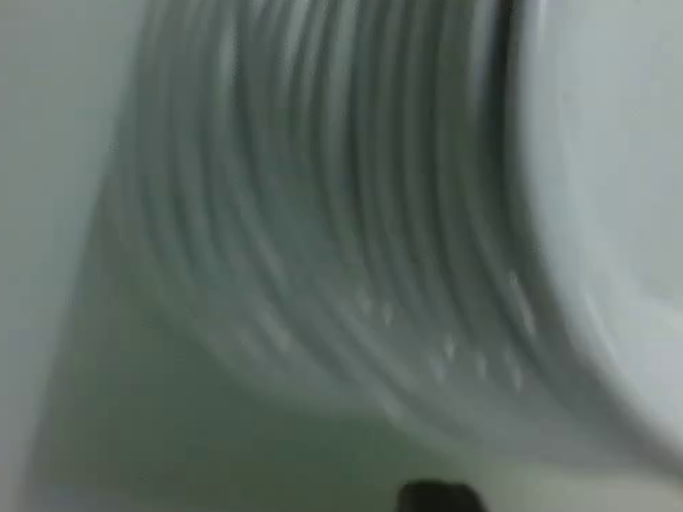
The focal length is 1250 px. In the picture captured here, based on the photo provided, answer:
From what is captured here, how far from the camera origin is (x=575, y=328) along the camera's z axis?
0.521 feet

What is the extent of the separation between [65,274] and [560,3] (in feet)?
0.437

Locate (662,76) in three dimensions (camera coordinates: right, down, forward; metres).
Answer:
(0.044, -0.025, 0.175)

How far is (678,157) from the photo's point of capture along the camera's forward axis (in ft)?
0.588

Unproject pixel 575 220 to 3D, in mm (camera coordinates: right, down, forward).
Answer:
(29, -4, 155)

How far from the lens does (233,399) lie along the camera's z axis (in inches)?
10.71

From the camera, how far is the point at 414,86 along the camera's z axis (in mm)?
162

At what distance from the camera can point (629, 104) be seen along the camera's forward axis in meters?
0.172

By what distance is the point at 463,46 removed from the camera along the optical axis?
15.4 cm

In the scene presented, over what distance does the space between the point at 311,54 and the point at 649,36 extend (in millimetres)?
47

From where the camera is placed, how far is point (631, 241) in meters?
0.175

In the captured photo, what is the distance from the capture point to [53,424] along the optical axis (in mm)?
253

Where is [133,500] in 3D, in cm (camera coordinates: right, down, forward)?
(-4.4, 5.2, 26.4)

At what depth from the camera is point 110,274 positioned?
255 millimetres
